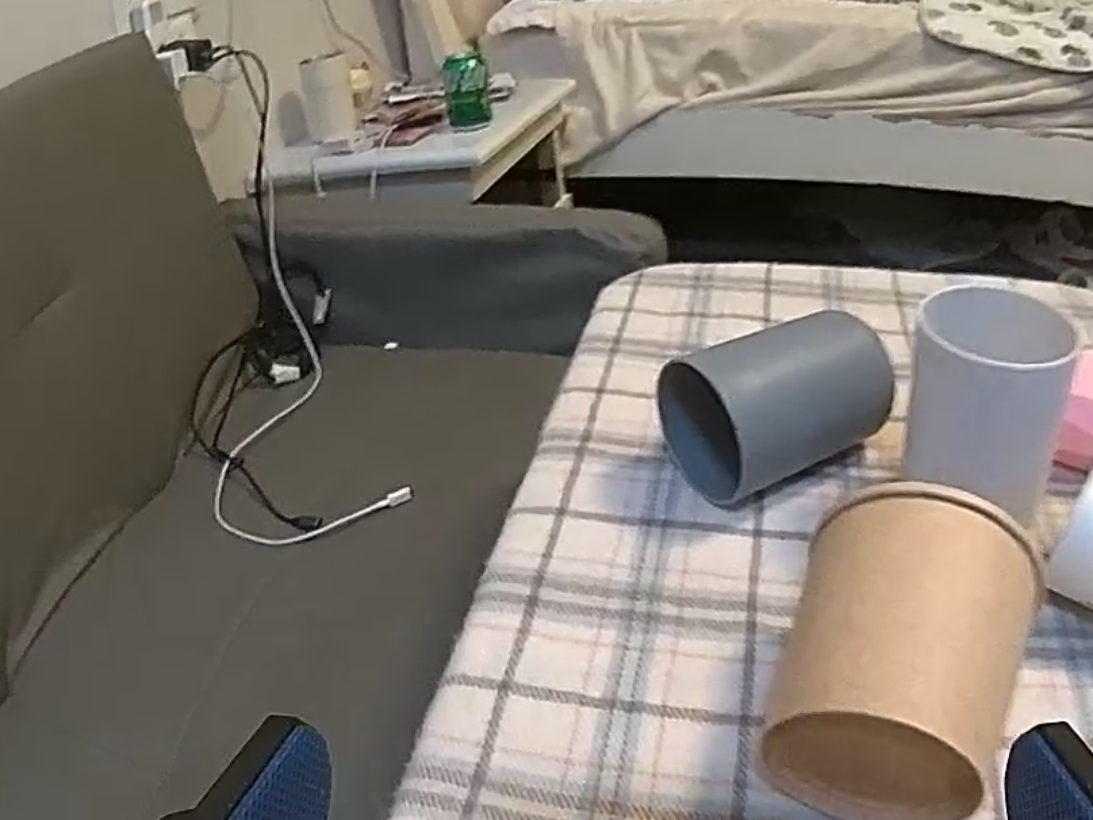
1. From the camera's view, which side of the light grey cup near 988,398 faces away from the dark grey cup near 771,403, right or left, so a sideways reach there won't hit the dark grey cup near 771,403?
right
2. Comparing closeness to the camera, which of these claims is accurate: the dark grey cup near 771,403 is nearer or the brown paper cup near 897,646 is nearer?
the brown paper cup is nearer
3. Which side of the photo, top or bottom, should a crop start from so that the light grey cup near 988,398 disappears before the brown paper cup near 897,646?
top
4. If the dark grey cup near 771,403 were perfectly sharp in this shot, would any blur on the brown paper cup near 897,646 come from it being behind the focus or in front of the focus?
in front of the focus
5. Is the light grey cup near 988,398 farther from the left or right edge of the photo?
left
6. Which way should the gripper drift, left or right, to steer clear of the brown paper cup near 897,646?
left
